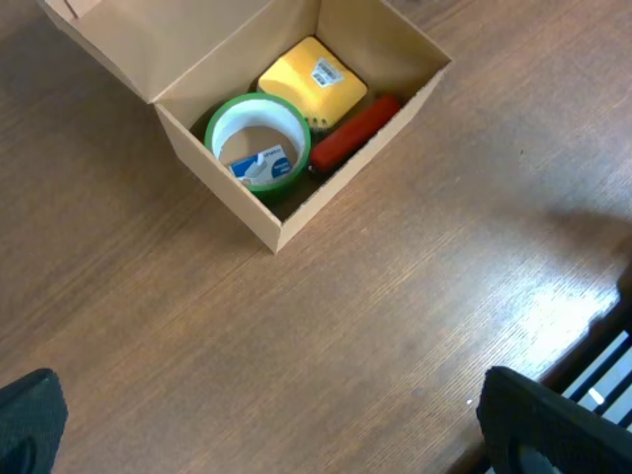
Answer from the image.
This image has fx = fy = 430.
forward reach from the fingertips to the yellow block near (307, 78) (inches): 14.2
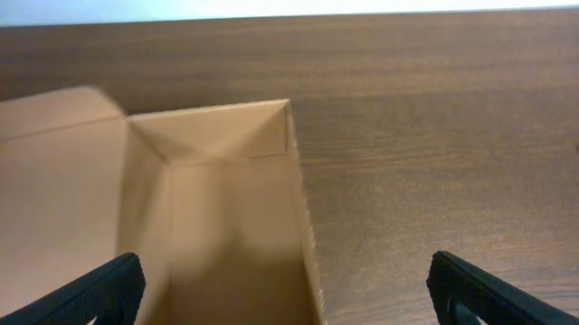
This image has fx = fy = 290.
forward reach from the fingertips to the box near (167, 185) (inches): 7.9
